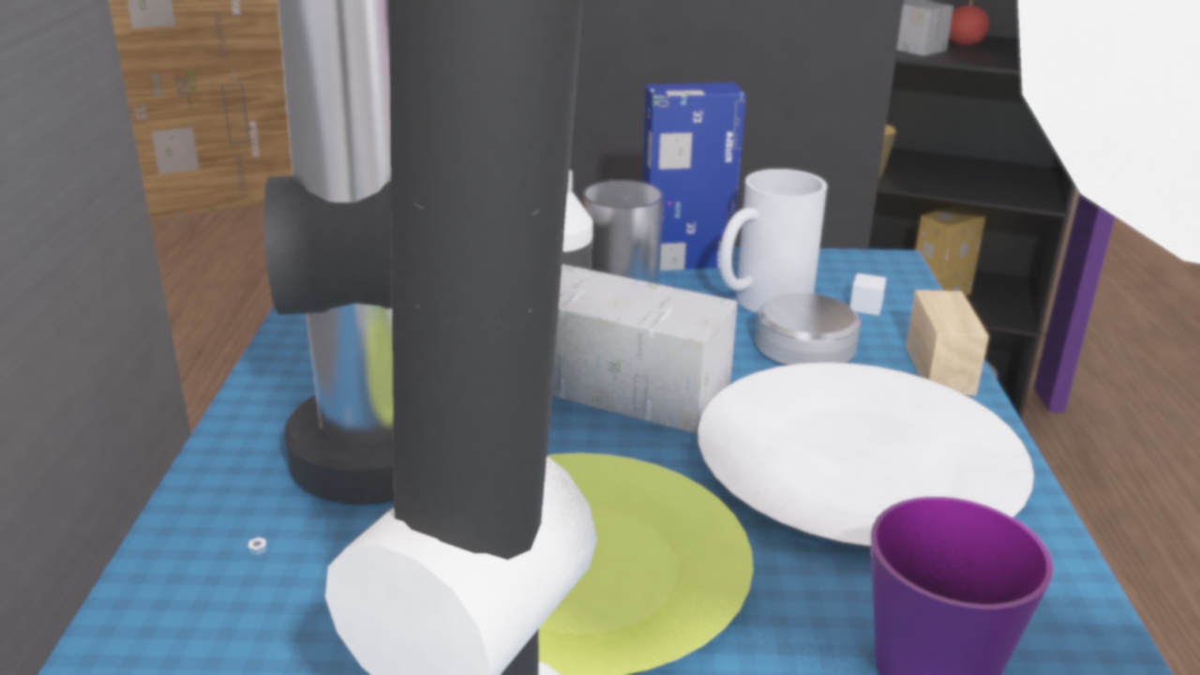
- I need to know which of the block at [867, 293] and the spot at [213, 614] is farther from the camera.
- the block at [867, 293]
- Does the can at [806, 330] lie beyond 50 centimetres of the camera?
- yep
- Report the depth value at the spot at [775, 421]. Use cm. Spell it out.
- eighty-two centimetres
- Is distance camera to the mug at [775, 236] smaller than 48 centimetres?
- nope
- how much farther is the spot at [102, 435] compared to the spot at [874, 550]
Use cm. Spell it out.
- forty-eight centimetres
- What distance is the spot at [195, 119] from the camera at, in cm? Spell it out.
- two hundred ninety-four centimetres
- the spot at [492, 498] or the spot at [421, 73] nearer to camera
- the spot at [421, 73]
- Judging from the image, how far is the block at [867, 293] from the mug at [775, 236], in cm? Spell it out.
- eleven centimetres
